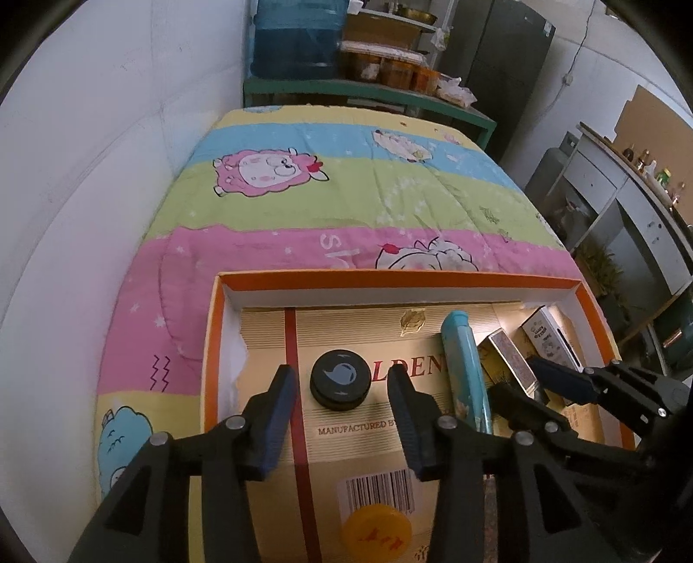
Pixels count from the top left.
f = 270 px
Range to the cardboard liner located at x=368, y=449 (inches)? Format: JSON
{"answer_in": 4.4}
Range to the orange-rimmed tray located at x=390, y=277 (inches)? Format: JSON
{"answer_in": 5.6}
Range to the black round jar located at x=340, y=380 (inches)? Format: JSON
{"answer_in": 4.8}
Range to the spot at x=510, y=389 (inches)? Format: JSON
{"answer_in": 4.6}
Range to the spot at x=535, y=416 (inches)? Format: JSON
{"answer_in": 3.8}
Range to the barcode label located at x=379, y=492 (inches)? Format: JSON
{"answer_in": 3.9}
